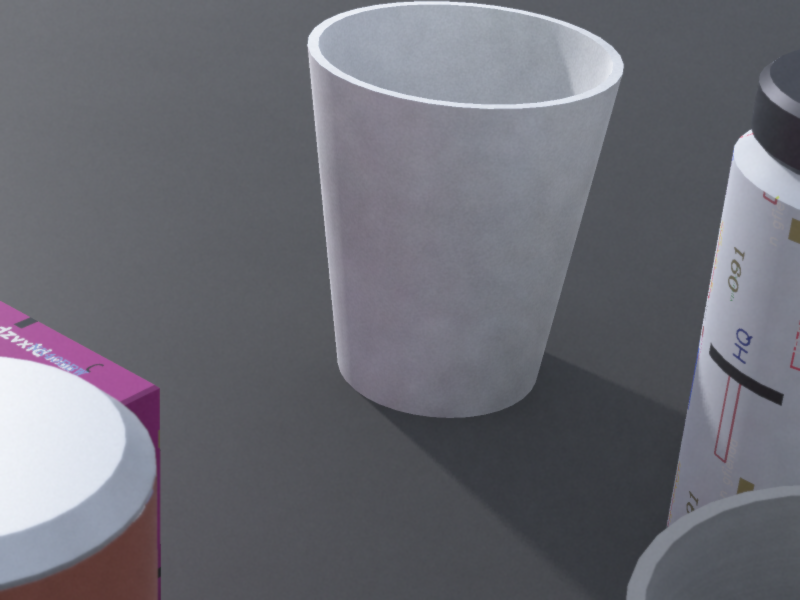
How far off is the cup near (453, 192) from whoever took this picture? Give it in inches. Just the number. 16.9
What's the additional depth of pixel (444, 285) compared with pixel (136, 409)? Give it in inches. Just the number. 4.5
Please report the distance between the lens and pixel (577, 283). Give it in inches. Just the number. 22.0
